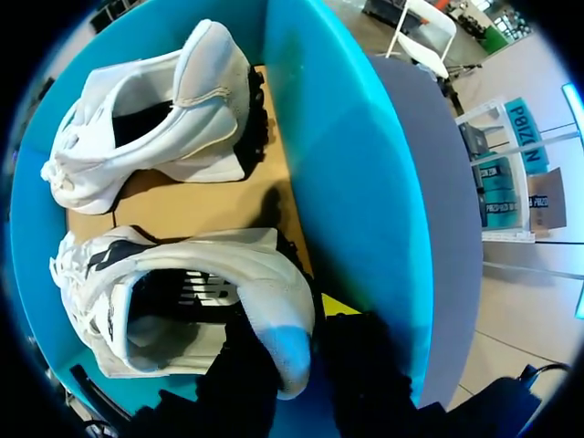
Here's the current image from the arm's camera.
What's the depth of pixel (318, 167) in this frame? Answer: About 9.8 cm from the camera.
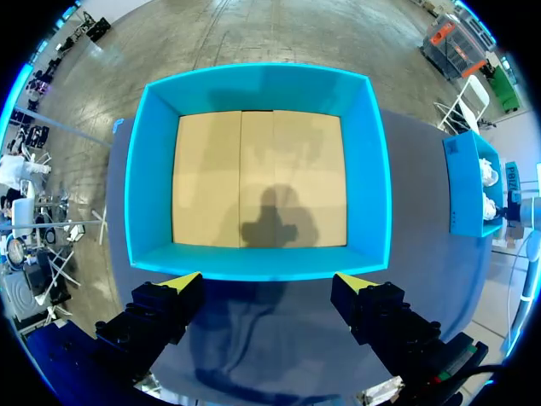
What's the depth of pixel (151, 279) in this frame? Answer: About 33.2 cm from the camera.
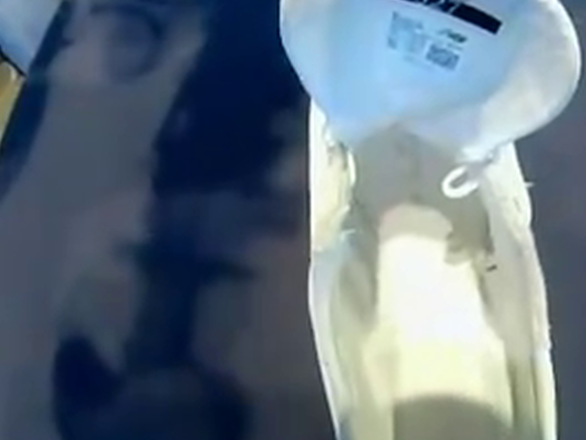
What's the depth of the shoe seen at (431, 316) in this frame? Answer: About 21.4 cm from the camera.
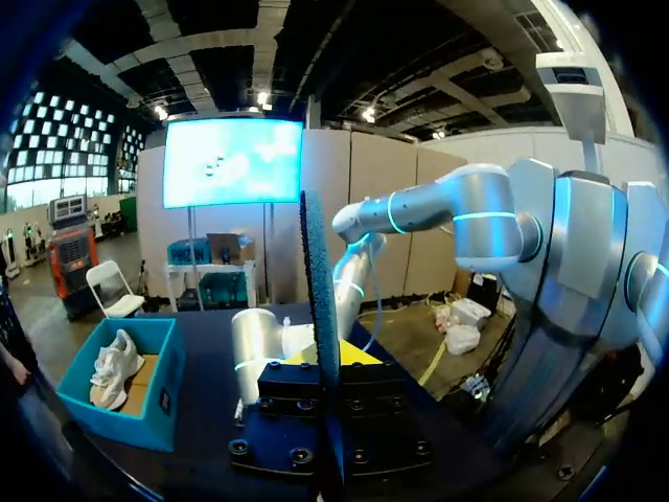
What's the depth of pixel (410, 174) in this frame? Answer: About 210.4 cm from the camera.
